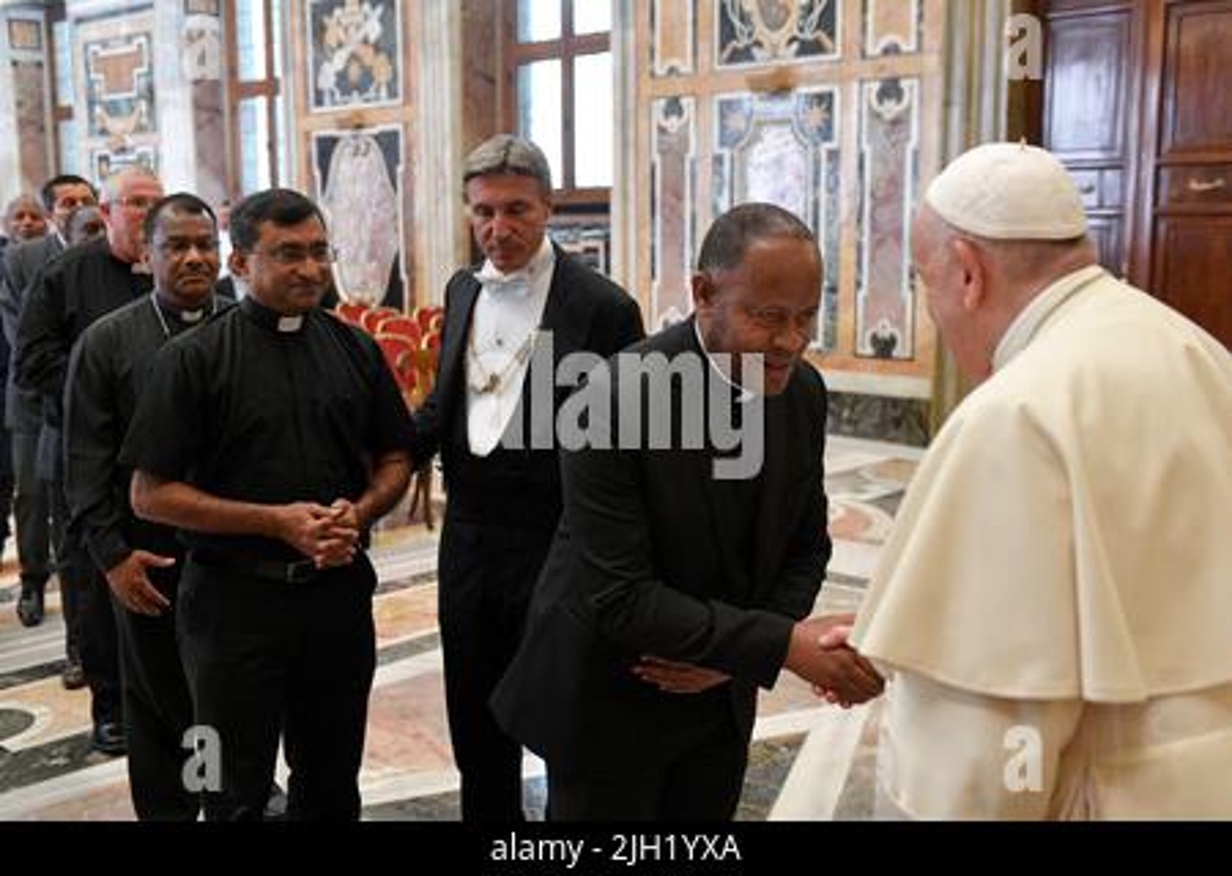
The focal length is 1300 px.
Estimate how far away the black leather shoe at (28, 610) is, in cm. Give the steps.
Opposite edges: (30, 588), (30, 627)
Real span across the view ~ 16.7 cm
Apparent span = 627 - 588 = 39 px
Distance from the camera = focal length * real span / apparent span = 1300 * 16.7 / 39 = 556.7 cm
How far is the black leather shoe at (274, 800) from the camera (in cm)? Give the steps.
Opposite edges: (277, 782), (267, 819)
Real span across the view ~ 10.4 cm
Apparent span = sqrt((277 - 267)**2 + (819 - 782)**2) = 38 px
Distance from the camera = focal length * real span / apparent span = 1300 * 10.4 / 38 = 355.8 cm
